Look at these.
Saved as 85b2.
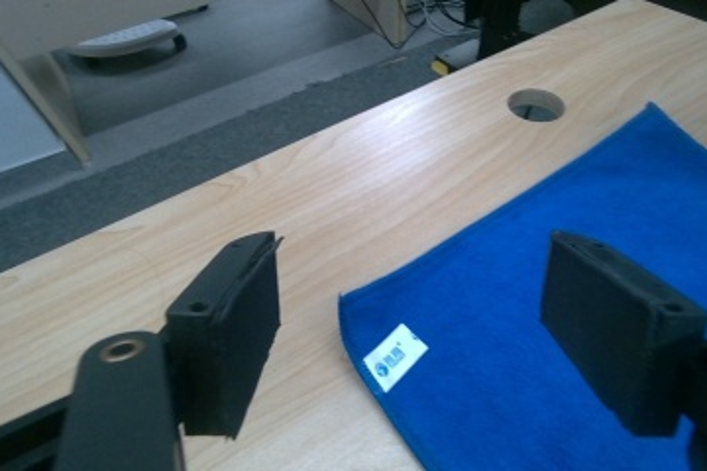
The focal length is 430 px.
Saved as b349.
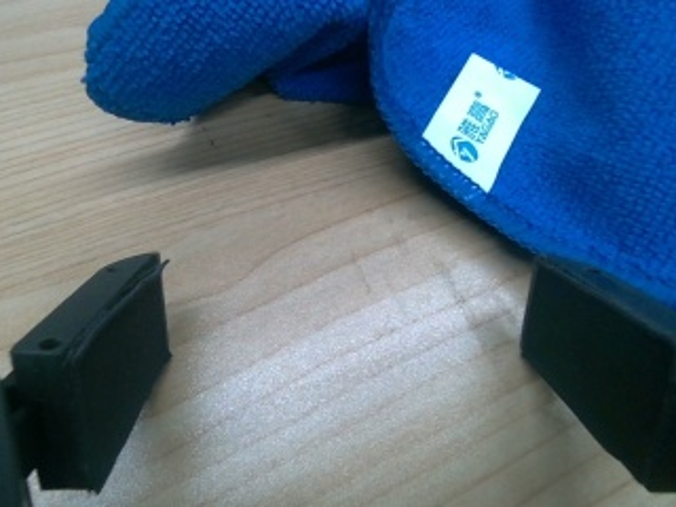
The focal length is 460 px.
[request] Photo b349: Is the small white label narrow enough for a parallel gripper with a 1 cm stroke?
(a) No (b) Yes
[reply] a
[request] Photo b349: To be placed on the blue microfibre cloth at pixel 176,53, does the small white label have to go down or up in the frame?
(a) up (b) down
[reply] a
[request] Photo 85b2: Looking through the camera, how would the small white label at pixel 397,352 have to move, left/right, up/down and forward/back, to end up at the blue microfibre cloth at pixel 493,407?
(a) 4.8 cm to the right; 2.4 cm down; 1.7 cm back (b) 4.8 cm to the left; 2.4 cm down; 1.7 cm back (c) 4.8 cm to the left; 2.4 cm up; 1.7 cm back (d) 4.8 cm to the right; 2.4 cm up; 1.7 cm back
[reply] a
